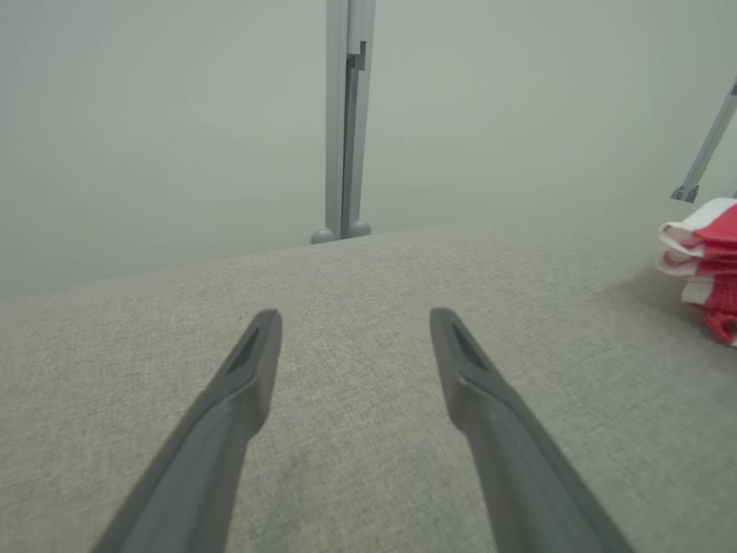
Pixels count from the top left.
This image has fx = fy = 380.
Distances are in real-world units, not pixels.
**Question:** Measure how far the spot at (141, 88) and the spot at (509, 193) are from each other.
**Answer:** Around 654 mm.

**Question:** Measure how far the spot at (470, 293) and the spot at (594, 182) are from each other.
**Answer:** Around 808 mm.

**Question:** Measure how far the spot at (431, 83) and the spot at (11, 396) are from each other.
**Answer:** Around 614 mm.

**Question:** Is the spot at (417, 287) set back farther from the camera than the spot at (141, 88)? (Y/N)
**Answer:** N.

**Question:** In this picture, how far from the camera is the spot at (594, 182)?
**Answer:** Around 877 mm.

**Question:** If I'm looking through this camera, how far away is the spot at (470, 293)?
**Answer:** Around 250 mm.

